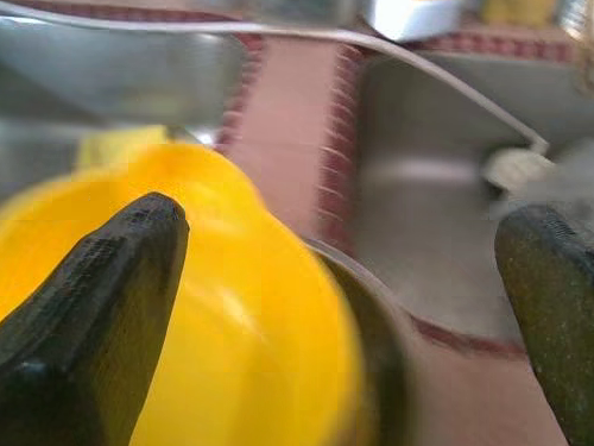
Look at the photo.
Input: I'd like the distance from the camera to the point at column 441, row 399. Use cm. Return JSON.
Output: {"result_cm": 19.4}
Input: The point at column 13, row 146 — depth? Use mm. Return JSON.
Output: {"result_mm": 552}
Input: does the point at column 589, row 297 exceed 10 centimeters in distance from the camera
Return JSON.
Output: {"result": false}
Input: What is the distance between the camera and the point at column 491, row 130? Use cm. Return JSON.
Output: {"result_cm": 48.7}
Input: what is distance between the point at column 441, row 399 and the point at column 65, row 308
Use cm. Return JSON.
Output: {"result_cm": 16.9}
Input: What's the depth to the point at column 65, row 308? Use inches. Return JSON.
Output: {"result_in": 2.4}
